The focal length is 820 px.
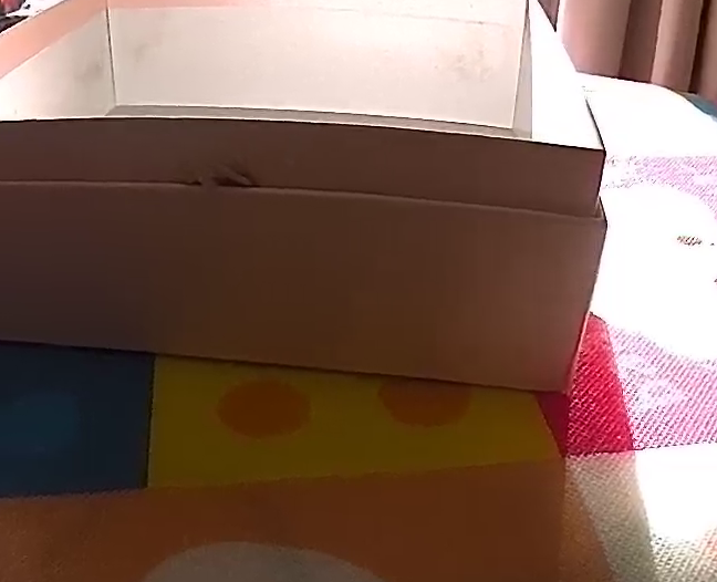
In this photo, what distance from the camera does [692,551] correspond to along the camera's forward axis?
172 millimetres

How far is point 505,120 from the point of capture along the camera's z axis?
375 mm

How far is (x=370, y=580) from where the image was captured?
0.532ft

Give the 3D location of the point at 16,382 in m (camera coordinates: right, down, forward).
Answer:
(-0.093, 0.023, 0.210)

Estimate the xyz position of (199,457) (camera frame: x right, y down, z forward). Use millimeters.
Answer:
(-38, 39, 190)

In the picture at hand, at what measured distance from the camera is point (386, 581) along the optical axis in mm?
162

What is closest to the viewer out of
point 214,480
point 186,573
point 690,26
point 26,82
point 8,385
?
point 186,573

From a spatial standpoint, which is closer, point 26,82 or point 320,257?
point 320,257

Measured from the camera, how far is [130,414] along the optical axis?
0.661ft

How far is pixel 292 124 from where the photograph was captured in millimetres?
184

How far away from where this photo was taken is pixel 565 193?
187mm

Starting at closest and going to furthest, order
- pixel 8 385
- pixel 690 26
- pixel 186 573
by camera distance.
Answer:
pixel 186 573
pixel 8 385
pixel 690 26

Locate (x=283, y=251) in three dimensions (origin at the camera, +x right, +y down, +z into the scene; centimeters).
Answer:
(-1.8, -1.0, 19.9)

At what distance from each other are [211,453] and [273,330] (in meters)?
0.037

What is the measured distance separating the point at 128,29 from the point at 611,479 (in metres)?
0.294

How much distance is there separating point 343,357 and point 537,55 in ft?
0.539

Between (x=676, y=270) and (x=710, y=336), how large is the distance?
0.040m

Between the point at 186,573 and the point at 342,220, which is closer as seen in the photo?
the point at 186,573

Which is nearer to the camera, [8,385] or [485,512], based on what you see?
[485,512]

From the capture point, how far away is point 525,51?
35.1cm

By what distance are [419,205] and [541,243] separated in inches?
1.20

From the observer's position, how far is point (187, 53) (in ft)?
1.213

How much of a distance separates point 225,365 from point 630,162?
228 mm
